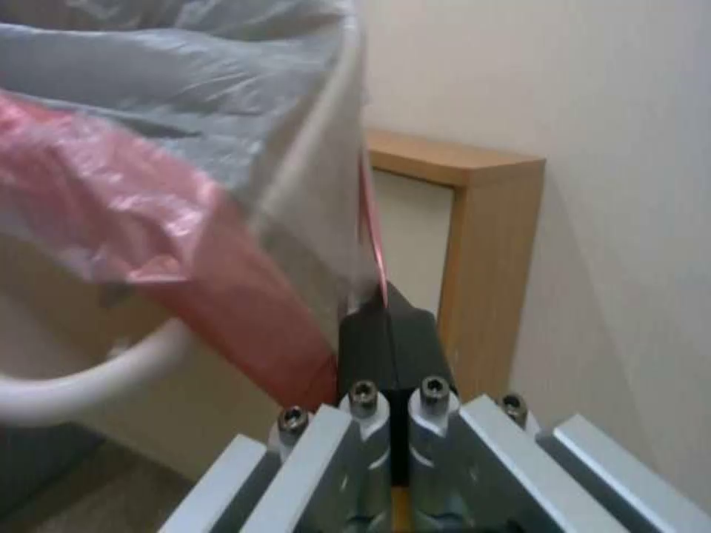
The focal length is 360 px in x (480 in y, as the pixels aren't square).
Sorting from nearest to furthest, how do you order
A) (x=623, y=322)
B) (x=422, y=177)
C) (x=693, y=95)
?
(x=422, y=177) < (x=693, y=95) < (x=623, y=322)

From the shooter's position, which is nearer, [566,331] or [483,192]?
[483,192]

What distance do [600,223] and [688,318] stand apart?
0.143 m

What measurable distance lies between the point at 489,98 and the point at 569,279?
10.24 inches

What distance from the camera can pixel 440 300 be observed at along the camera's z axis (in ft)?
1.195

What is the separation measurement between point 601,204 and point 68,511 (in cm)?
85.5

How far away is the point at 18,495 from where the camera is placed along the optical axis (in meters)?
0.509

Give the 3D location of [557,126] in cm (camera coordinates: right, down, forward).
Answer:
(31.2, -16.4, 55.5)

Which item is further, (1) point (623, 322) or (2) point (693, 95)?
(1) point (623, 322)

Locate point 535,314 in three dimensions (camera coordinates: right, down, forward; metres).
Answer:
(0.309, 0.059, 0.615)

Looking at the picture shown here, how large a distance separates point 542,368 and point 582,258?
15.8cm

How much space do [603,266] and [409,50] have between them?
0.442 meters

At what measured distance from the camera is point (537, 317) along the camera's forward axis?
0.614 meters

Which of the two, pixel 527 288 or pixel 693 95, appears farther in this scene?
pixel 527 288

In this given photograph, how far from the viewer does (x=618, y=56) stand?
49.4 centimetres

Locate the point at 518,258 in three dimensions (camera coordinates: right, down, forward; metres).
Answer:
(0.247, -0.011, 0.545)

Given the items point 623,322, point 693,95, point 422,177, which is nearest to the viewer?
point 422,177

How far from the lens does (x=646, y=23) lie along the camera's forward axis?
0.471 meters

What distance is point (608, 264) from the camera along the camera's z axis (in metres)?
0.536

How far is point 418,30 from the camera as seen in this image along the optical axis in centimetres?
67.6

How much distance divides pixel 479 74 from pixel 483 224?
1.074 ft

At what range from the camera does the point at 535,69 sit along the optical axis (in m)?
0.562

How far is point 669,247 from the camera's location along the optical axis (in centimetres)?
48.8
